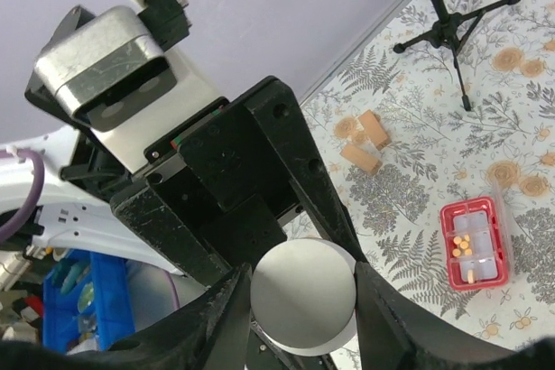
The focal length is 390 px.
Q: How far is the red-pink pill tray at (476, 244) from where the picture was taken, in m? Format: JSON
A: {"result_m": 0.488}
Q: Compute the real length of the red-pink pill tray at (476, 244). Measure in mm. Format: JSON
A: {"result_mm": 113}
